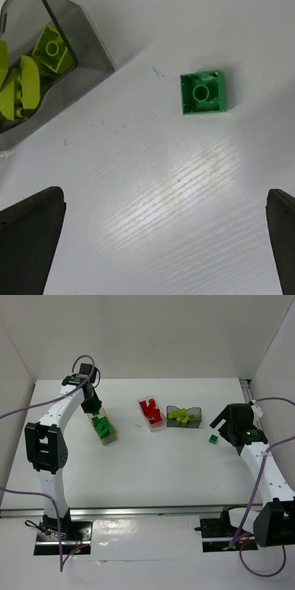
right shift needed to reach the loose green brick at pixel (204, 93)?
yes

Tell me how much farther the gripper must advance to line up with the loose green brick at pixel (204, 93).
13.9cm

